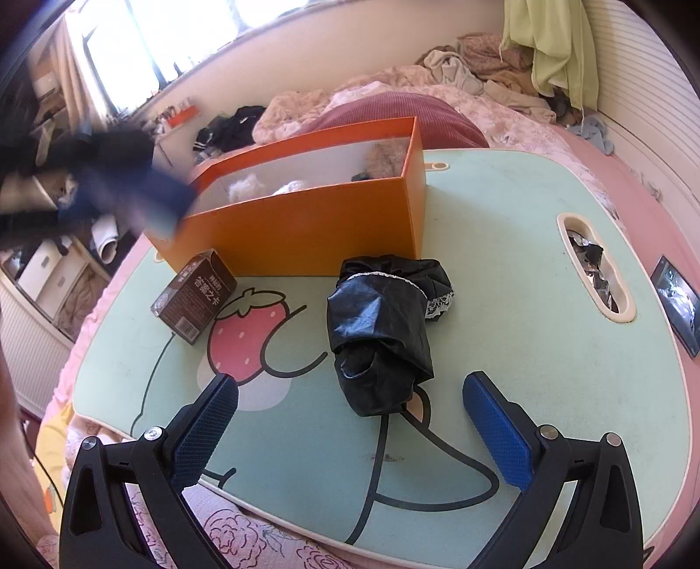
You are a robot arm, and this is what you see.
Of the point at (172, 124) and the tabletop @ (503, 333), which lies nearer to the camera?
The tabletop @ (503, 333).

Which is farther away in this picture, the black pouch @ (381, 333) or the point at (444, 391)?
The point at (444, 391).

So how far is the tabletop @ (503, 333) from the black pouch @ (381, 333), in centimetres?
7.7 cm.

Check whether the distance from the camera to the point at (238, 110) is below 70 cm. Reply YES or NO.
NO.

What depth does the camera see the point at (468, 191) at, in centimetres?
20.9 cm.

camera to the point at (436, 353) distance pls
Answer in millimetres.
129 mm.

